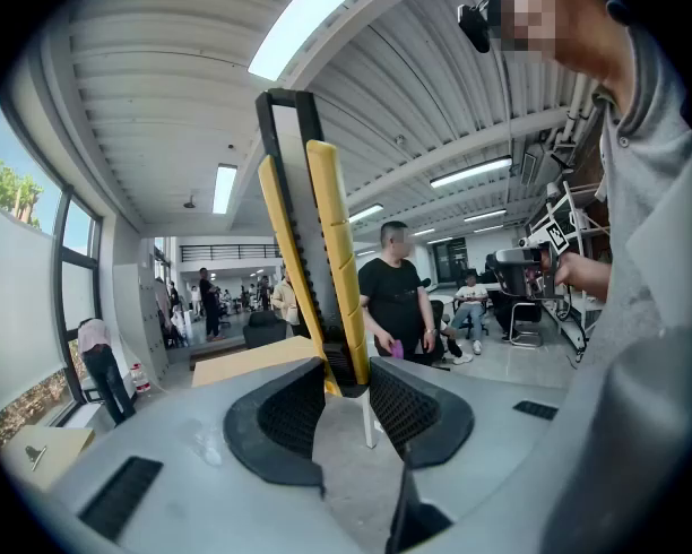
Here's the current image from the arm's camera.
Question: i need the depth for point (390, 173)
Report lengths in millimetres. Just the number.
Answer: 2517

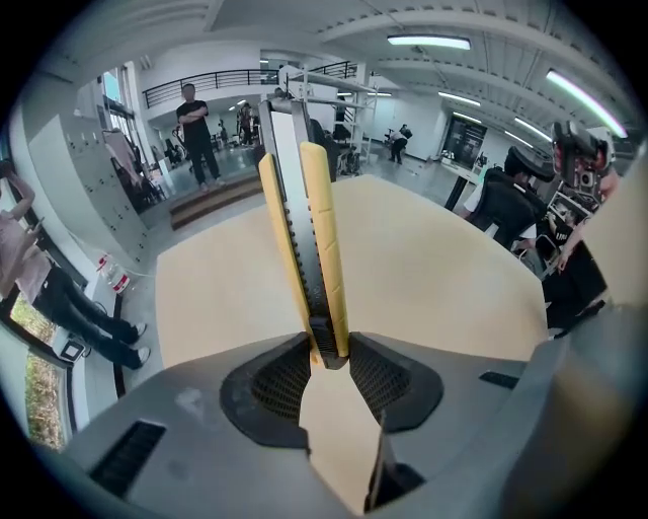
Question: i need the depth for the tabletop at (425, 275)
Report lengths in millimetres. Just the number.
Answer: 343

